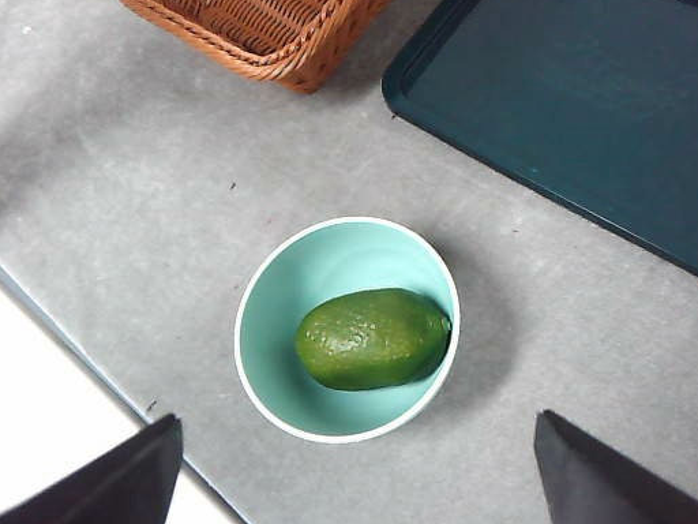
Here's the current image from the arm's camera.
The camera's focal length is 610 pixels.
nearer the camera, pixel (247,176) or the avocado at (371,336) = avocado at (371,336)
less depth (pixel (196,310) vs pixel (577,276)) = pixel (577,276)
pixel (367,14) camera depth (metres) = 0.435
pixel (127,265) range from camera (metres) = 0.437
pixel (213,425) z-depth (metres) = 0.372
